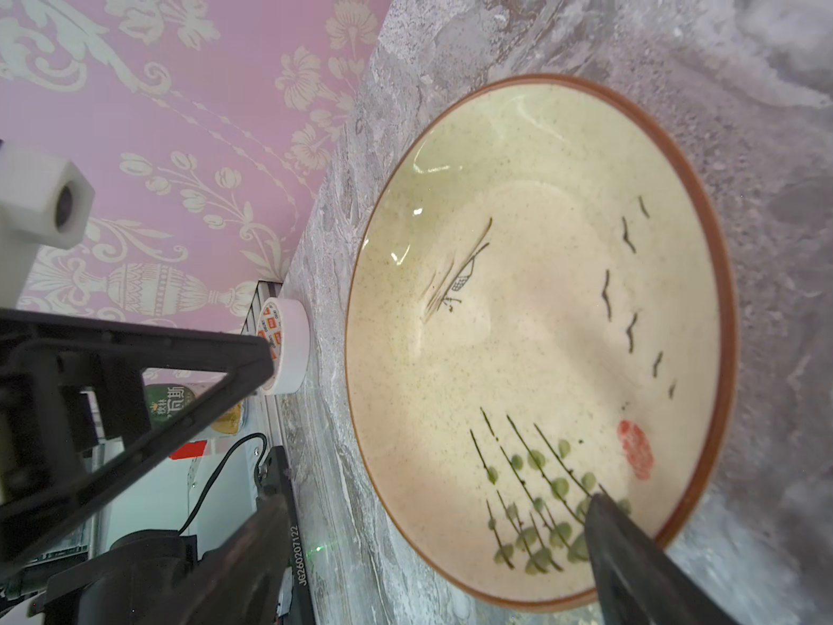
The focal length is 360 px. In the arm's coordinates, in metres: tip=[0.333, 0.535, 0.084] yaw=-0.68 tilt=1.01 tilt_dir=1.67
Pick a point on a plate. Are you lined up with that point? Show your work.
Plate: at (544, 315)
Where the gripper would land if it went straight down: (550, 480)
Offset right in the image ≈ 0.001 m
Offset up in the image ≈ 0.057 m
Image right, in the arm's axes = (cos(yaw), sin(yaw)) = (cos(-0.68), sin(-0.68)) = (0.778, -0.629)
Image up, in the arm's axes = (-sin(yaw), cos(yaw)) = (0.629, 0.778)
Move = offset right × image right + offset up × image up = 0.001 × (0.778, -0.629) + 0.057 × (0.629, 0.778) = (0.037, 0.044) m
Goal = tip + move = (0.333, 0.535) + (0.037, 0.044) = (0.370, 0.579) m
Distance to move = √(0.037² + 0.044²) = 0.057 m
Lined up (within 0.02 m)? 0.057 ≥ 0.02, so no
